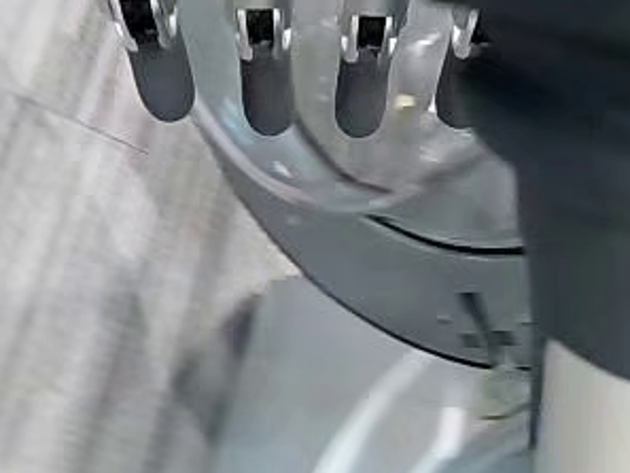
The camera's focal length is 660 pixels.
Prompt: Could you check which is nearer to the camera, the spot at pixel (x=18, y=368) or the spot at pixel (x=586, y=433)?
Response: the spot at pixel (x=586, y=433)

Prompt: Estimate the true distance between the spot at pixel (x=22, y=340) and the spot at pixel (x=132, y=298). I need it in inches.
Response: 4.0 in

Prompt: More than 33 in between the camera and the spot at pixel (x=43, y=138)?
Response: no

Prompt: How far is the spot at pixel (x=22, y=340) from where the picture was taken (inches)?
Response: 23.3 in

